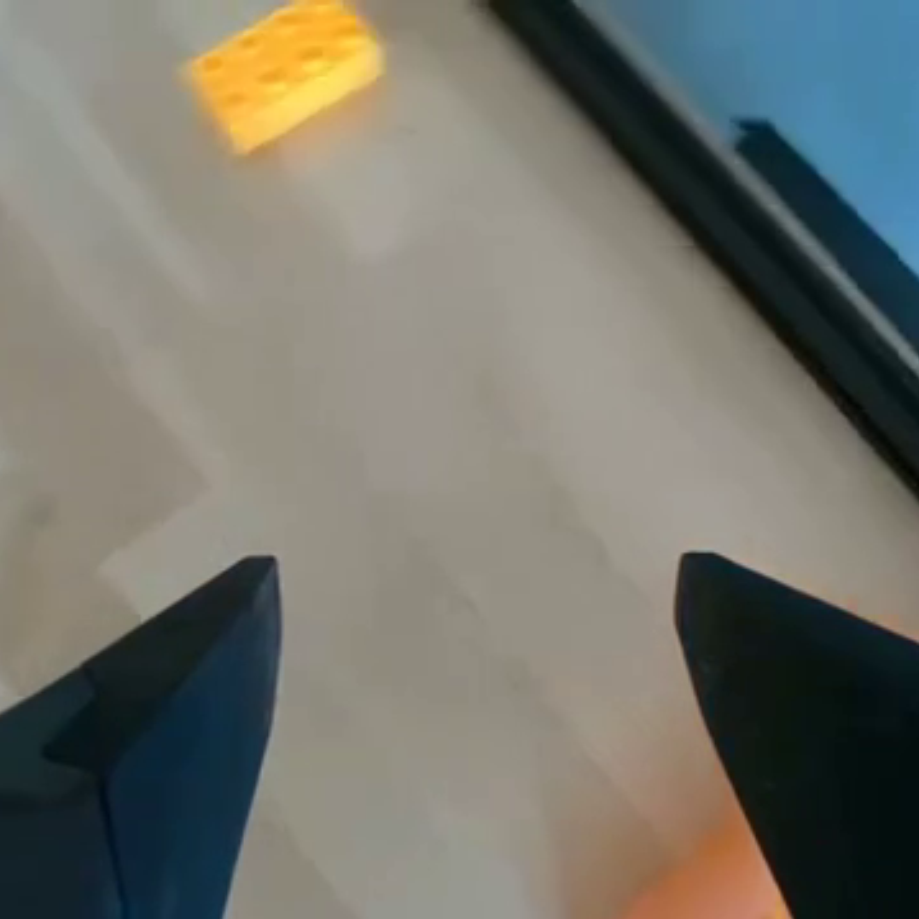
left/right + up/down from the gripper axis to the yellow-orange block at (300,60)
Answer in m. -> 0.048 m left, then 0.086 m up
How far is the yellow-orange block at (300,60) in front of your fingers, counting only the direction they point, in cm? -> Roughly 23.5 cm
